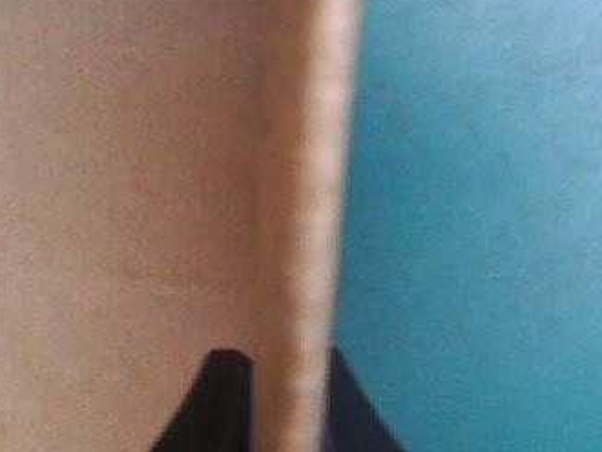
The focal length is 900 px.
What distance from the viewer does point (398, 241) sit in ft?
0.577

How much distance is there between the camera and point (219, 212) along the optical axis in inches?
6.56

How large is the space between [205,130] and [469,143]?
4.9 cm

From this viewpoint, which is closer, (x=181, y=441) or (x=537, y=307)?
(x=181, y=441)

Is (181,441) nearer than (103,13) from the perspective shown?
Yes

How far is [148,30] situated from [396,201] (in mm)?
57

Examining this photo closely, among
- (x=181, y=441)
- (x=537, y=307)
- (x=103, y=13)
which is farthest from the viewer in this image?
(x=537, y=307)

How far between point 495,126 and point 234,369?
0.080 m

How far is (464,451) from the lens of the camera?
0.190m

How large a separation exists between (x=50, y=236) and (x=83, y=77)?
0.031m

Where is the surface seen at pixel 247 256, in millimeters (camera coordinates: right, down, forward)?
(-10, 6, 170)

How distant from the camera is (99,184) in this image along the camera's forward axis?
0.165 m

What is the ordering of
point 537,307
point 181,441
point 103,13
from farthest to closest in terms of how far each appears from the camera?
point 537,307, point 103,13, point 181,441

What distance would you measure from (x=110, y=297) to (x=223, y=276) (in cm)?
2.2

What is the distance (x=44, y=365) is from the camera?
0.178 meters

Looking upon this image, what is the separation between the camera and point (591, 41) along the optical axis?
0.532ft

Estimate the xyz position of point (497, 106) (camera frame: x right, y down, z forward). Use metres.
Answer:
(0.036, -0.022, 0.167)

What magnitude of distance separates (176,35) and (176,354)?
6.2cm

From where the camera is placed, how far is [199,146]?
162 millimetres

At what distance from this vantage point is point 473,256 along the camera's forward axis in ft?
0.578

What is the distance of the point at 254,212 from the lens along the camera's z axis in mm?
166

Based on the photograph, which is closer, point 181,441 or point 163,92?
point 181,441

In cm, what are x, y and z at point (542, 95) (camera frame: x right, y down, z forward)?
(4.4, -2.4, 16.6)
